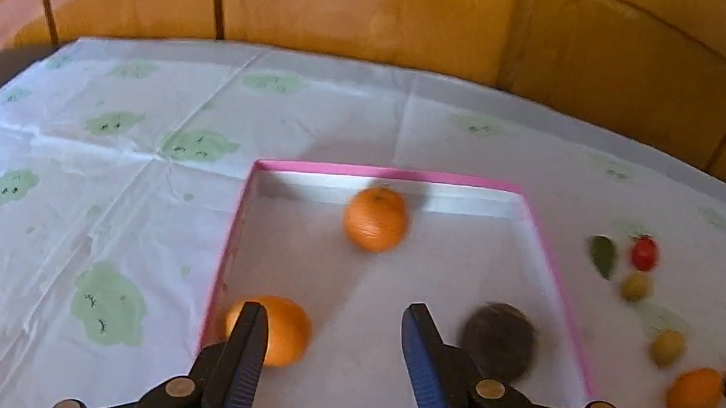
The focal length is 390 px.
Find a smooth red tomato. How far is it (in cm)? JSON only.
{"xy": [646, 249], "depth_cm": 24.5}
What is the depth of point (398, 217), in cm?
22.4
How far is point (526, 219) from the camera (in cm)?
24.3
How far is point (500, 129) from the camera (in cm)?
36.8
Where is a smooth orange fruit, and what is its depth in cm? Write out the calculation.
Pixel: (376, 220)
Opposite edges: (354, 242), (400, 195)
Size in pixels = sqrt((400 - 354)^2 + (242 - 195)^2) = 66 px
Real size: about 3.9 cm
Distance from the camera = focal length * real size / size in pixels = 390 * 3.9 / 66 = 23.0 cm
